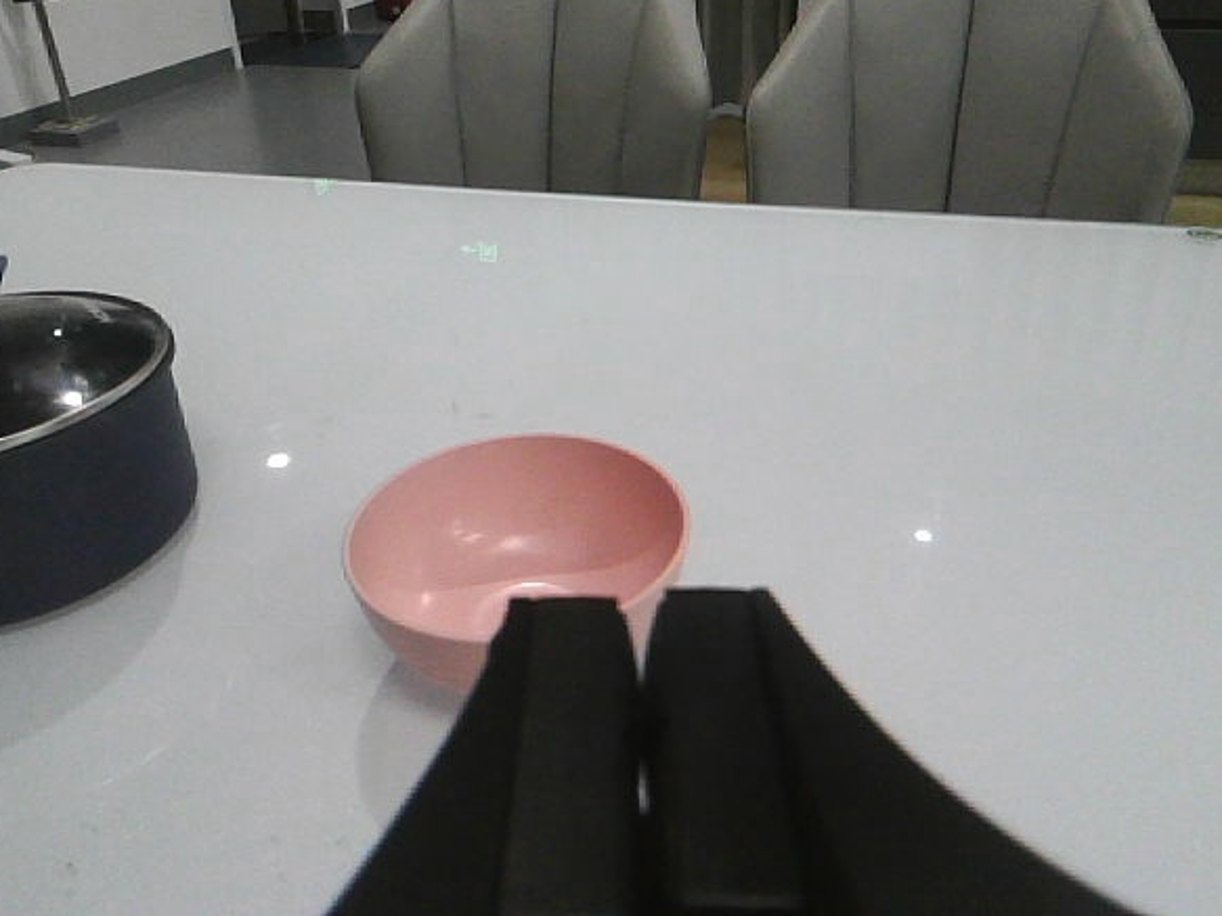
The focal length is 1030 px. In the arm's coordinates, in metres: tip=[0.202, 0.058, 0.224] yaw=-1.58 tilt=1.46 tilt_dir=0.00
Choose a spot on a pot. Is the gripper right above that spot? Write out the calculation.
Pot: at (74, 481)
Spot straight below the gripper: (642, 672)
Gap right in the image ~ -0.243 m
Gap up in the image ~ 0.283 m
Image right, in the arm's axes = (cos(yaw), sin(yaw)) = (cos(-1.58), sin(-1.58)) = (-0.009, -1.000)
Image up, in the arm's axes = (-sin(yaw), cos(yaw)) = (1.000, -0.009)
Move = gap right * image right + gap up * image up = -0.243 * (-0.009, -1.000) + 0.283 * (1.000, -0.009) = (0.285, 0.240) m
Target = tip + move = (0.202, 0.058) + (0.285, 0.240) = (0.487, 0.298) m
Length of the move = sqrt(0.285**2 + 0.240**2) = 0.373 m
Lined up (within 0.02 m)? 0.373 >= 0.02, so no
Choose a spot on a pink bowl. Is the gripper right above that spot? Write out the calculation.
Pink bowl: at (535, 516)
Spot straight below the gripper: (642, 672)
Gap right in the image ~ -0.054 m
Gap up in the image ~ 0.293 m
Image right, in the arm's axes = (cos(yaw), sin(yaw)) = (cos(-1.58), sin(-1.58)) = (-0.009, -1.000)
Image up, in the arm's axes = (-sin(yaw), cos(yaw)) = (1.000, -0.009)
Move = gap right * image right + gap up * image up = -0.054 * (-0.009, -1.000) + 0.293 * (1.000, -0.009) = (0.293, 0.051) m
Target = tip + move = (0.202, 0.058) + (0.293, 0.051) = (0.495, 0.109) m
Length of the move = sqrt(0.293**2 + 0.051**2) = 0.297 m
Lined up (within 0.02 m)? 0.297 >= 0.02, so no
